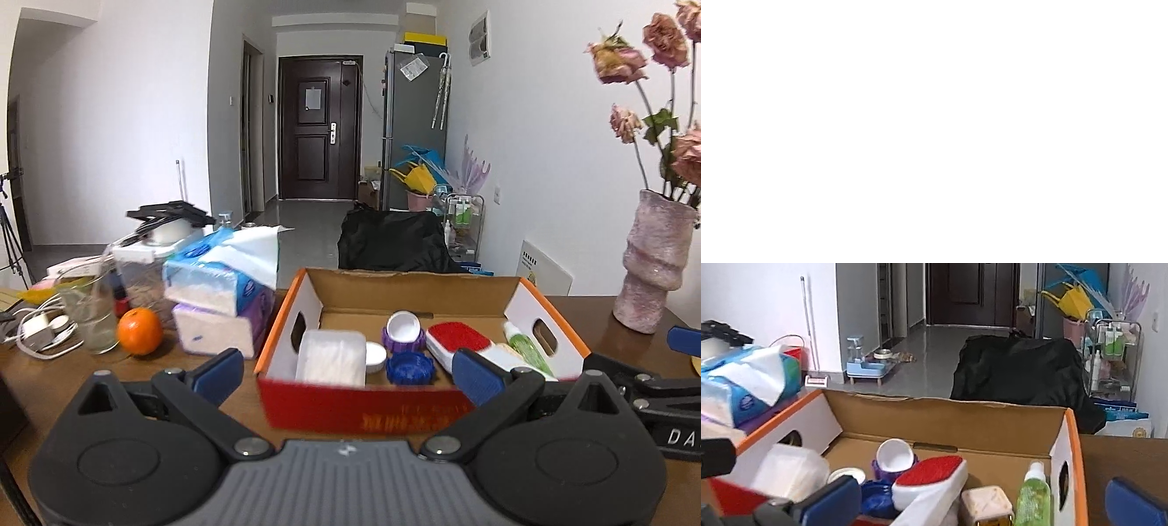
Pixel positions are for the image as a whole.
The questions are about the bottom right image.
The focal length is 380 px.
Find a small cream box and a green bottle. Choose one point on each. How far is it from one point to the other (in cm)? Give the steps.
Small cream box: pixel (986, 505), depth: about 32.2 cm
Green bottle: pixel (1034, 502), depth: about 33.5 cm
Gap in the image plane: about 4.4 cm
Depth gap = 33.5 - 32.2 = 1.3 cm
Straight-line distance = sqrt(gap in the image plane^2 + depth gap^2) = sqrt(4.4^2 + 1.3^2) = 4.6 cm
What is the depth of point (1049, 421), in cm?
44.5
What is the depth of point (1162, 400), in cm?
149.8
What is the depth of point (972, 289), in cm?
461.7
